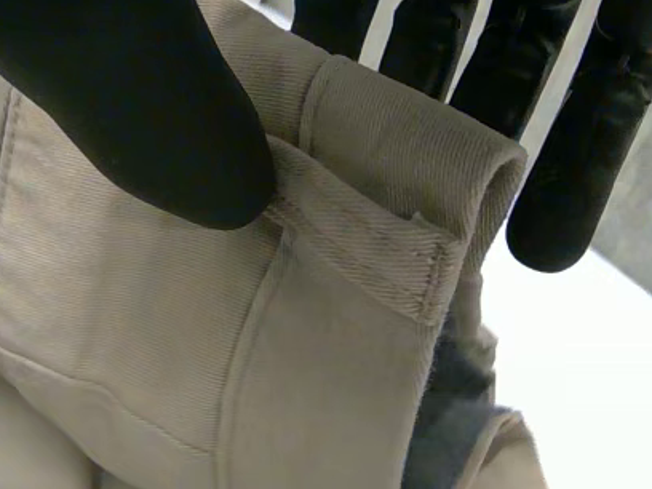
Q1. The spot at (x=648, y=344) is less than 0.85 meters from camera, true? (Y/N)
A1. Y

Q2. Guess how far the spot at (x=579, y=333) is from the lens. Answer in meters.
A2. Its depth is about 0.505 meters.

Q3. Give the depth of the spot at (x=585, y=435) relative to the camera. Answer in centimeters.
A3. 40.1 centimeters, roughly.

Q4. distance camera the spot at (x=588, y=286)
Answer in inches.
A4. The spot at (x=588, y=286) sits about 22.6 inches away.

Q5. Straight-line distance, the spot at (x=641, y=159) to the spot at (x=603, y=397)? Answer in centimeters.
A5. I get 28.4 centimeters.

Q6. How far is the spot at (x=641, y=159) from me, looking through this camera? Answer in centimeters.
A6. Roughly 61.4 centimeters.

